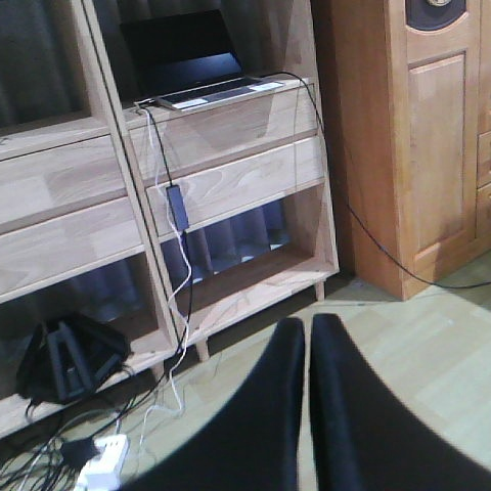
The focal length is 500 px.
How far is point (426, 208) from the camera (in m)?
1.679
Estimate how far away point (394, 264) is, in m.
1.652
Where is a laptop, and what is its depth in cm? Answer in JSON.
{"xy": [191, 61], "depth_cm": 142.5}
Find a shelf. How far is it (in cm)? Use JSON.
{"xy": [232, 174], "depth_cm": 140.0}
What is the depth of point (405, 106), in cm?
148.4
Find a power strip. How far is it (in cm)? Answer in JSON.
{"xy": [99, 465], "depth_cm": 120.2}
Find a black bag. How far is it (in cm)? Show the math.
Location: (69, 353)
Edges: (29, 346), (106, 379)
Size in pixels = sqrt((106 - 29)^2 + (379 - 346)^2) = 84 px
Actual size ≈ 22.7 cm
Depth = focal length * actual size / size in pixels = 500 * 22.7 / 84 = 135.1 cm
